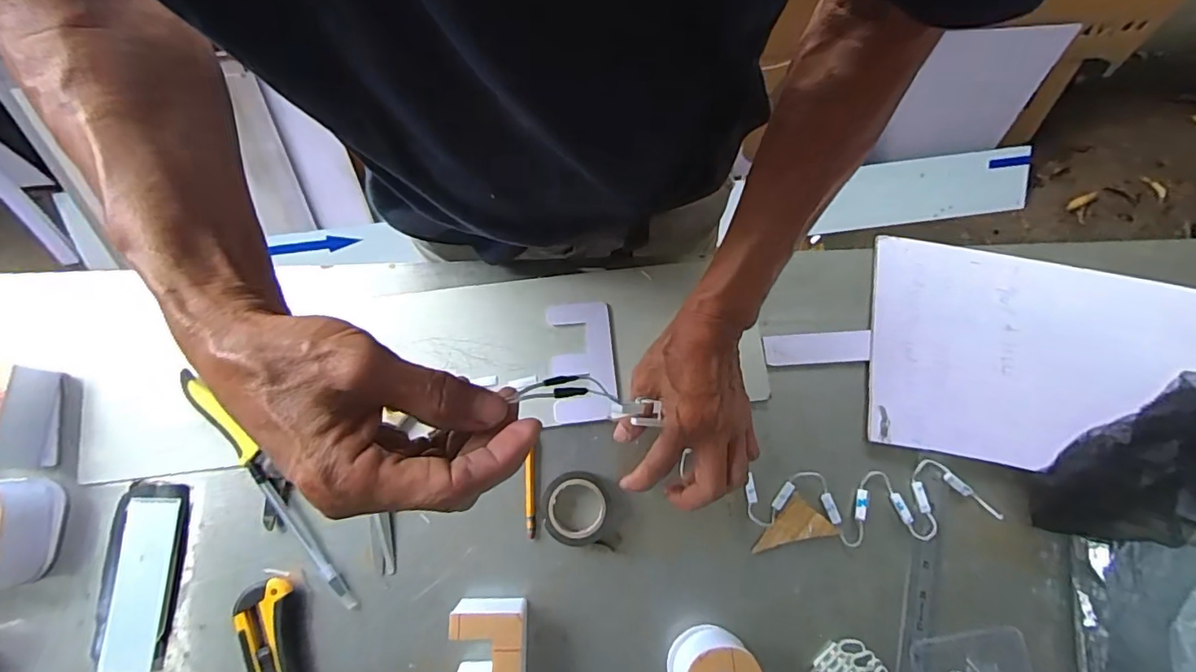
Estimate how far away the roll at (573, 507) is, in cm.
46.2
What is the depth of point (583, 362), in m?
0.489
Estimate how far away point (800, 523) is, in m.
0.465
